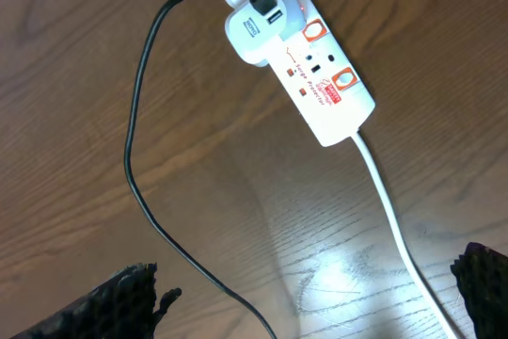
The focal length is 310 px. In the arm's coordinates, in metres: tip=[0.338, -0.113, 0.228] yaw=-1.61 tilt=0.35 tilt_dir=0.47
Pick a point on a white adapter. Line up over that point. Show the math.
White adapter: at (277, 32)
Spot straight below the gripper: (335, 174)
Error right in the picture ≈ -0.048 m
Error up in the picture ≈ 0.129 m
Picture right, in the arm's axes = (cos(yaw), sin(yaw)) = (cos(-1.61), sin(-1.61)) = (-0.039, -0.999)
Picture up, in the arm's axes = (-sin(yaw), cos(yaw)) = (0.999, -0.039)
Move = error right * picture right + error up * picture up = -0.048 * (-0.039, -0.999) + 0.129 * (0.999, -0.039) = (0.131, 0.043) m
Target = tip + move = (0.338, -0.113) + (0.131, 0.043) = (0.469, -0.070) m
Length of the move = sqrt(0.131^2 + 0.043^2) = 0.138 m
Lined up before the move (within 0.02 m)? 0.138 >= 0.02, so no
